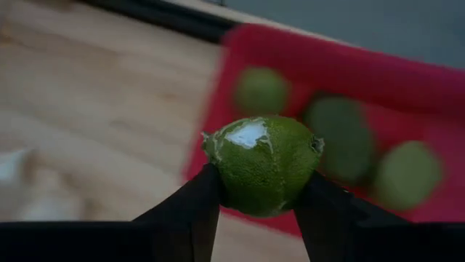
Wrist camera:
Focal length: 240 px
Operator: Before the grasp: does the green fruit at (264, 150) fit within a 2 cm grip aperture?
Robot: nope
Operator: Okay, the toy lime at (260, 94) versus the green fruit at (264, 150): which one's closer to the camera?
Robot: the green fruit
